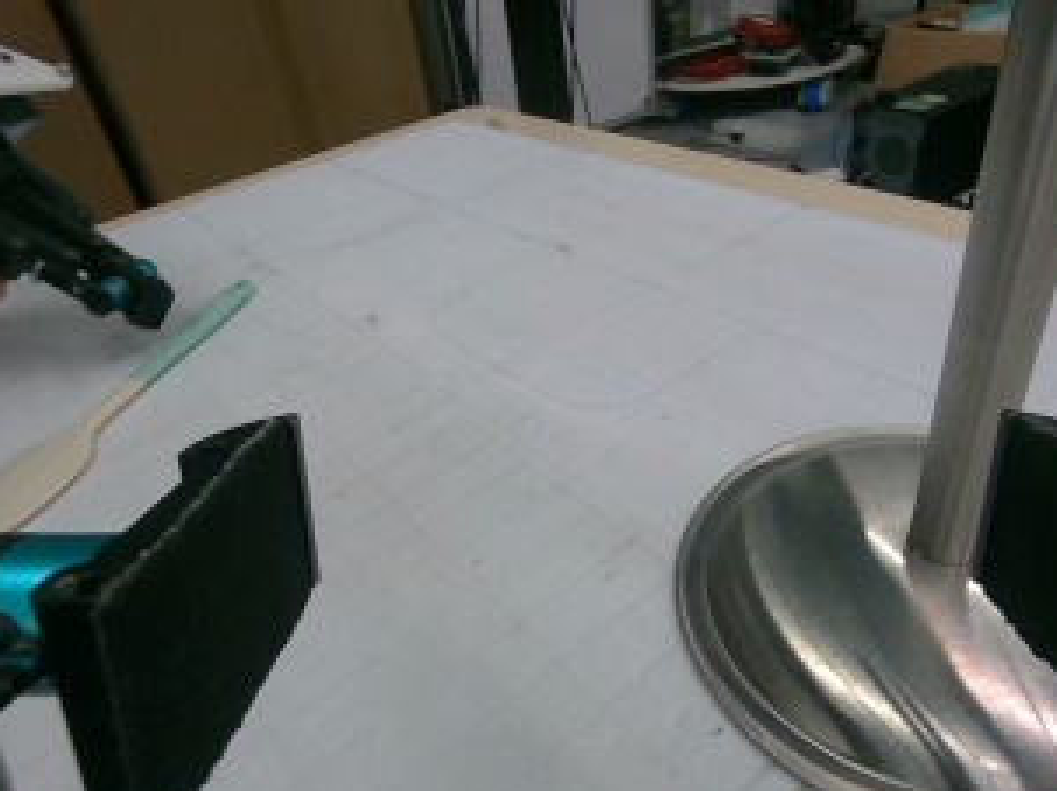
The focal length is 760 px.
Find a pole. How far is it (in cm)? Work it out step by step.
Location: (1016, 285)
Opposite edges: (965, 265), (1052, 290)
Span in pixels = √((1052 − 965)² + (290 − 265)²) = 91 px
Physical span ≈ 1.8 cm
Distance from the camera = focal length × physical span ÷ span in pixels = 760 × 1.8 ÷ 91 = 15.0 cm
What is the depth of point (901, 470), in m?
0.252
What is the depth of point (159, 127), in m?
1.361
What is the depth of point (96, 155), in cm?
133.1
